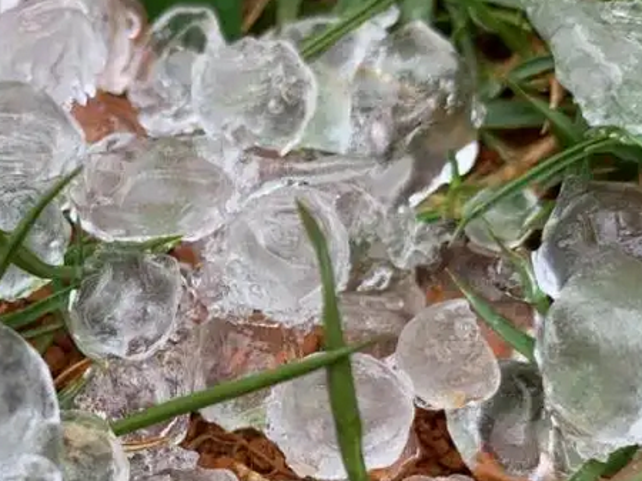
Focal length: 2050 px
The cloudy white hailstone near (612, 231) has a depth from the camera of 313mm.
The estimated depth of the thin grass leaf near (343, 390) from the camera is 280mm.
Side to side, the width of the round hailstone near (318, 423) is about 22mm.
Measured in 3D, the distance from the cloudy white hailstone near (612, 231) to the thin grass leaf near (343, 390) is 58mm.
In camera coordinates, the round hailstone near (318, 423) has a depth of 300mm.
